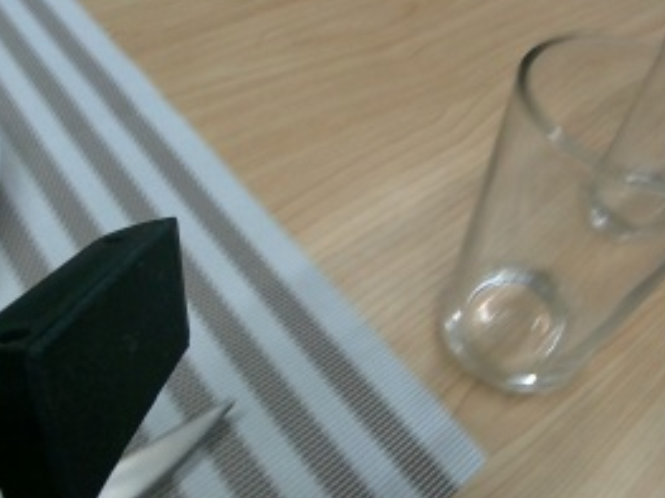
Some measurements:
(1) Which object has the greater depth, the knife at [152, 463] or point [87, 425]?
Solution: Farther: the knife at [152, 463]
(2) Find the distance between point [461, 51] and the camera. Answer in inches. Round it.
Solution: About 13 in from the camera.
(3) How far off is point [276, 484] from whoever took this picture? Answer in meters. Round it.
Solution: Its depth is about 0.18 m.
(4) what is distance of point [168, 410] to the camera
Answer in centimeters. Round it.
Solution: It's 19 cm away.
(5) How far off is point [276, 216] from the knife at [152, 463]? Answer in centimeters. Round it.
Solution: That's roughly 11 cm.
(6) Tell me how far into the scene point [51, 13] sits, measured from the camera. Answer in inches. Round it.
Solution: Point [51, 13] sits about 13 in away.
